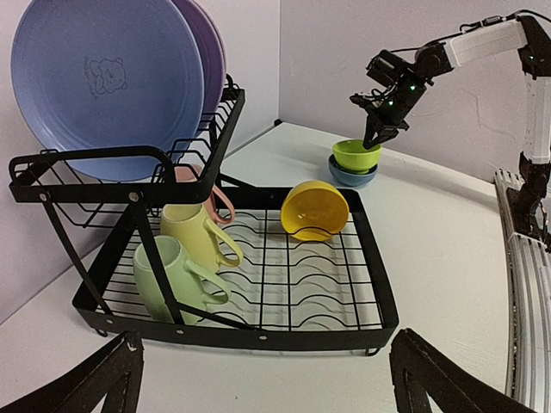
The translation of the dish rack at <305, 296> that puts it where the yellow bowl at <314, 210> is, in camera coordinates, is 2.5 centimetres to the right, 12.1 centimetres up and 8.1 centimetres forward.
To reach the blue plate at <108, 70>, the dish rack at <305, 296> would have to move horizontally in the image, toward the left.
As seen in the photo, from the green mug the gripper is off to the right.
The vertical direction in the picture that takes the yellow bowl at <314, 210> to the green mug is down.
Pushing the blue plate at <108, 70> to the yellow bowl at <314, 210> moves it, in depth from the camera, farther
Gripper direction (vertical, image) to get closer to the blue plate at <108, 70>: up.
